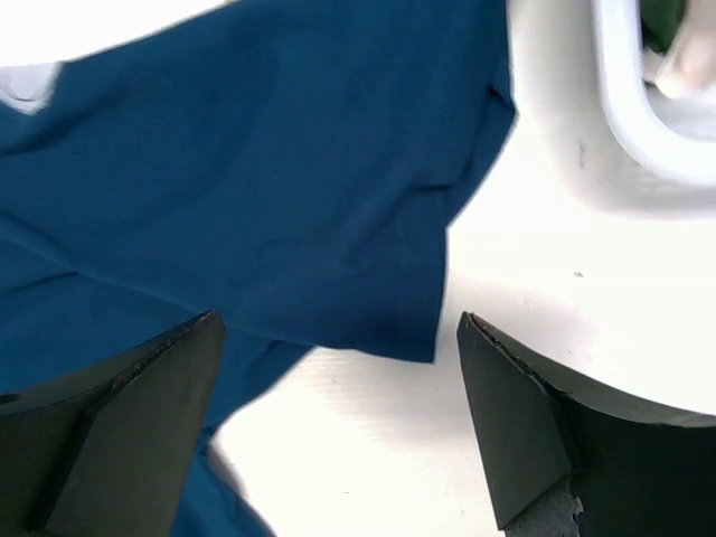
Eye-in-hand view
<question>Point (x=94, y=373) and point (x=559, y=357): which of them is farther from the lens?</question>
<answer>point (x=559, y=357)</answer>
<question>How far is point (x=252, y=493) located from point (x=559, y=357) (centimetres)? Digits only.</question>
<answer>22.8</answer>
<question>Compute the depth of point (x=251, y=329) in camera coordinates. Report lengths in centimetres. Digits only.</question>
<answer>27.1</answer>
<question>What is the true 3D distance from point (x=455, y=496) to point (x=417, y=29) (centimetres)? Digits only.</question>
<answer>28.6</answer>
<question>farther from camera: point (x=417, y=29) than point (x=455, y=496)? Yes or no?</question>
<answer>no</answer>
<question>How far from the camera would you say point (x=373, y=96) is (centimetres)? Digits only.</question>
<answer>25.6</answer>
